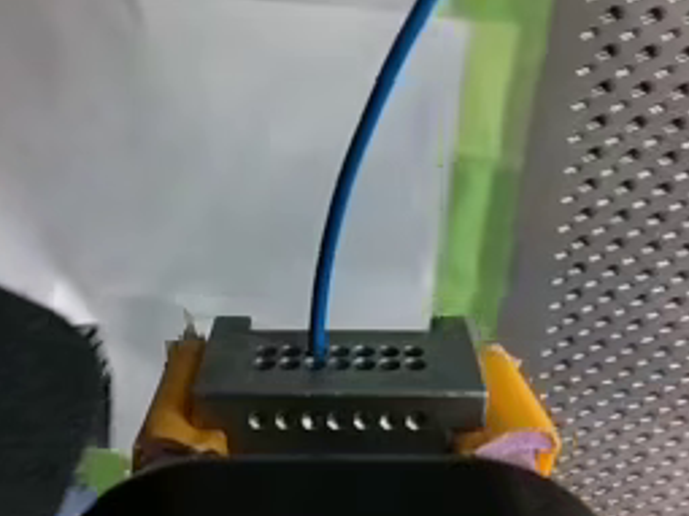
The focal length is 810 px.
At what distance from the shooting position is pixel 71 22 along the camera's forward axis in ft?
1.586

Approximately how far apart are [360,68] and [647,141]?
166 mm

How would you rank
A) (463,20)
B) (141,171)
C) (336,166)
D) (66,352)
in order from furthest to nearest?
(66,352)
(141,171)
(336,166)
(463,20)

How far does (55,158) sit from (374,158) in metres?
0.220

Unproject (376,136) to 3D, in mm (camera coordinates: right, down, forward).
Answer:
(19, -73, 488)

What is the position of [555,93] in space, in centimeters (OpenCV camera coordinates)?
(11.6, -9.1, 45.1)

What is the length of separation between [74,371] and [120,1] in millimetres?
292

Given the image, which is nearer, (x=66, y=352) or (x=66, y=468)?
(x=66, y=468)

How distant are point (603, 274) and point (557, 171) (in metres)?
0.079

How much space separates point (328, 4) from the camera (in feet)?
1.458

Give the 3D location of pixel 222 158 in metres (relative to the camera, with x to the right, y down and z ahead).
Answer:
(-0.079, -0.065, 0.523)

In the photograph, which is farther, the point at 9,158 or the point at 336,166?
the point at 9,158

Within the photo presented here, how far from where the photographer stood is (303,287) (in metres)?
0.573

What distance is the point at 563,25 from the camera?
0.430m

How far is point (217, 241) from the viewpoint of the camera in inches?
22.37

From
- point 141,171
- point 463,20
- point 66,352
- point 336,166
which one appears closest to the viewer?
point 463,20

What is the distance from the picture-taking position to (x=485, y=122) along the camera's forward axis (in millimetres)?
468

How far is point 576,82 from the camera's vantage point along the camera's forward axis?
44.5 centimetres

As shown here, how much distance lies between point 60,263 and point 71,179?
0.277ft

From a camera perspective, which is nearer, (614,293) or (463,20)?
(463,20)

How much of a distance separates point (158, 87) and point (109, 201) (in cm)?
10.5

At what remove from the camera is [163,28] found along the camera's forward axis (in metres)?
0.472

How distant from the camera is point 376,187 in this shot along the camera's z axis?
509 millimetres
